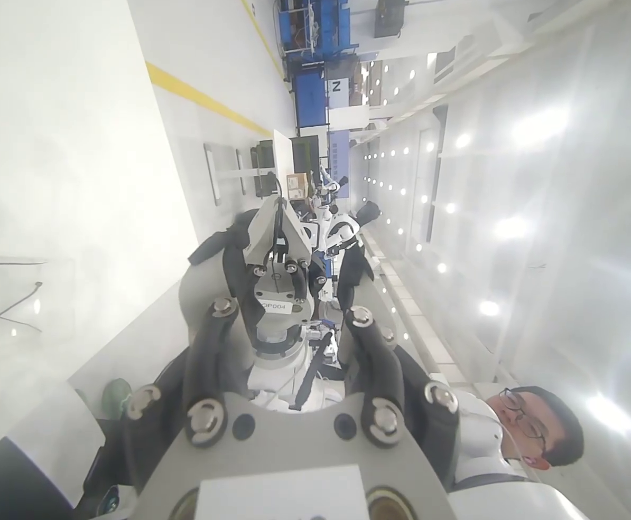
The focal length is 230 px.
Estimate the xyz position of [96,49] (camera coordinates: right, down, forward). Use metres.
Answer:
(-0.321, -0.308, 0.322)

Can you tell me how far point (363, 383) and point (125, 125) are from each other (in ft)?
1.692

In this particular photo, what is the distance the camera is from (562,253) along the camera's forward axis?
3600 mm

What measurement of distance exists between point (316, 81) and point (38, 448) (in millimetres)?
6868

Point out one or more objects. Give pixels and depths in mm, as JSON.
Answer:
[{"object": "small white label", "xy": [276, 307], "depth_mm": 205}, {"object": "larger white label", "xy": [288, 502], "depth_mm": 47}]

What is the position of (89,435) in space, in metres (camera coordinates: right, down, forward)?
(-0.608, 0.470, 0.591)

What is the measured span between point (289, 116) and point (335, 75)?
4.595ft

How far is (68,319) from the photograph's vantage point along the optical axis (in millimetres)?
278

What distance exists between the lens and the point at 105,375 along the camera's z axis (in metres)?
0.969

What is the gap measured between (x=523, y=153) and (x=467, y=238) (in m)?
1.663

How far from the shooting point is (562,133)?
141.57 inches

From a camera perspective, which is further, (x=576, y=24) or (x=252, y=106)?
(x=576, y=24)

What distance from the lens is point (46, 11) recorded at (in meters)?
0.259

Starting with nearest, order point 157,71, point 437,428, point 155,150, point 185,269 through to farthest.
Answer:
point 437,428 → point 155,150 → point 185,269 → point 157,71

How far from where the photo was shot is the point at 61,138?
0.900 feet

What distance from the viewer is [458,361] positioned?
17.272 ft

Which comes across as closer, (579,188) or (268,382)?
(268,382)

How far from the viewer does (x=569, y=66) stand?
3.530m
